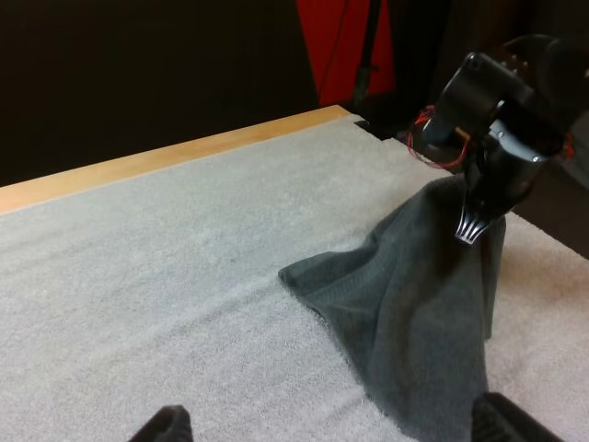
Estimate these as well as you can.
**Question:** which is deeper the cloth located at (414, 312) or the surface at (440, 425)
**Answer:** the cloth located at (414, 312)

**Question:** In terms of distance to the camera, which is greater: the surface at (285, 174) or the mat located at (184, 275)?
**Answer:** the surface at (285, 174)

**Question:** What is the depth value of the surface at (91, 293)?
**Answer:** 549 mm

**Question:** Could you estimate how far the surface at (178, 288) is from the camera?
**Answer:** 566 mm

